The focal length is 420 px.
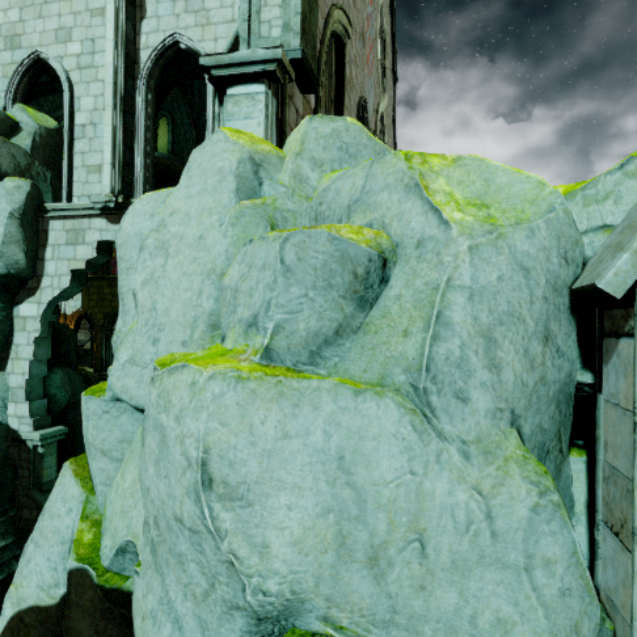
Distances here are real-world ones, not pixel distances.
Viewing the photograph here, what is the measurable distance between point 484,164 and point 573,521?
11.4ft

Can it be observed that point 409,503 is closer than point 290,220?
Yes

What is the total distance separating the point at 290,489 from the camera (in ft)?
8.92

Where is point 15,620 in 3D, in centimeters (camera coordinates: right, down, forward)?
(-395, 396, 575)

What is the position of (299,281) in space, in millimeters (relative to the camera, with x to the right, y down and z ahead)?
(-139, -299, 3384)

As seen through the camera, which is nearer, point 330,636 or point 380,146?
point 330,636

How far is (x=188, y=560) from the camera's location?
297 centimetres

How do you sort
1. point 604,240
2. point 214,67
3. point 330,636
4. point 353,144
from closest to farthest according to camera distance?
point 330,636 → point 604,240 → point 353,144 → point 214,67

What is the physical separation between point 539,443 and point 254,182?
4112 mm

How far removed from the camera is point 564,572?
2774 mm

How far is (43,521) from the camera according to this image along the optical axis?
233 inches

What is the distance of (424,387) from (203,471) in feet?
5.07

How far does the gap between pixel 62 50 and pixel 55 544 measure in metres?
13.6

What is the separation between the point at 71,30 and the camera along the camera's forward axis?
42.3 ft

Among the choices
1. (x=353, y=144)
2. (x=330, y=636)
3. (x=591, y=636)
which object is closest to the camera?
(x=330, y=636)

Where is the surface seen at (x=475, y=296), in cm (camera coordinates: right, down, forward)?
(117, -16, 303)

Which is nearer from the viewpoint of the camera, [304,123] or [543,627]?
[543,627]

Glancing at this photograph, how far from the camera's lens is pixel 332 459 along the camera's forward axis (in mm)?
2780

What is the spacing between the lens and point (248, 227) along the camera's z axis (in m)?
4.81

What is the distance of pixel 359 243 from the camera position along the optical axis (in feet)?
10.8

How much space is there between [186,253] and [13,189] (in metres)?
9.94

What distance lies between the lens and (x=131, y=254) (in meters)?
6.23

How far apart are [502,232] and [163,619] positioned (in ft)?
13.0
